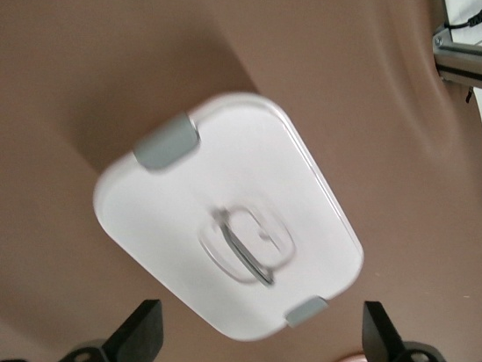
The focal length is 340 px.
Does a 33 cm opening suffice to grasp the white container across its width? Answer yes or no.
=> yes
